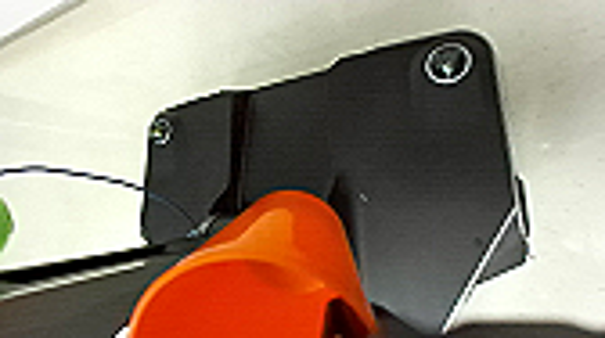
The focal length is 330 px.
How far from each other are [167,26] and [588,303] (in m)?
1.293

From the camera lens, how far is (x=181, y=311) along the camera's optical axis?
14.0cm

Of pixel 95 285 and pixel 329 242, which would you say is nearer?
pixel 329 242

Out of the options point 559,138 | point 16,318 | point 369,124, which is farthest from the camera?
point 559,138

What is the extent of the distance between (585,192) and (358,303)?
0.651 m

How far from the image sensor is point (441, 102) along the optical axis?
1.403ft

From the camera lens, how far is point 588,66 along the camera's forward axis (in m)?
0.579

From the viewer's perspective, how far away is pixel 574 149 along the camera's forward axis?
576mm

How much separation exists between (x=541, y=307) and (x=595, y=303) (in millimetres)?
77

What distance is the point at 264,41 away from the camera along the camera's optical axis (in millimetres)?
913

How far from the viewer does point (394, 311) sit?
40.6 centimetres

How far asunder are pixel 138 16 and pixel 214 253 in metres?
1.303

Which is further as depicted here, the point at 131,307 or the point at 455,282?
the point at 455,282

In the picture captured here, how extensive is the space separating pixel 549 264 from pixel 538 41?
0.417 metres

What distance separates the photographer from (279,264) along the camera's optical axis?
13.3 cm

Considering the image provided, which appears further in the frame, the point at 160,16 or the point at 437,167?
the point at 160,16

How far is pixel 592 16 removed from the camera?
584mm

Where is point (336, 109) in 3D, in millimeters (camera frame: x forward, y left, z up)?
(496, -53, 91)

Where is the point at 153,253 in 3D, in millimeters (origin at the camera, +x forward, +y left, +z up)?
(344, 157, -90)

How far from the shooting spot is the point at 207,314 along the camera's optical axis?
0.488ft

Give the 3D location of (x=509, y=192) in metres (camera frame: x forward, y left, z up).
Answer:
(0.375, -0.240, -0.027)

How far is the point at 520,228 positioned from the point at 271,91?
0.456 metres

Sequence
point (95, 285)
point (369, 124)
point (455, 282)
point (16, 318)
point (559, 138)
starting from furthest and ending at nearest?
point (559, 138)
point (369, 124)
point (455, 282)
point (95, 285)
point (16, 318)
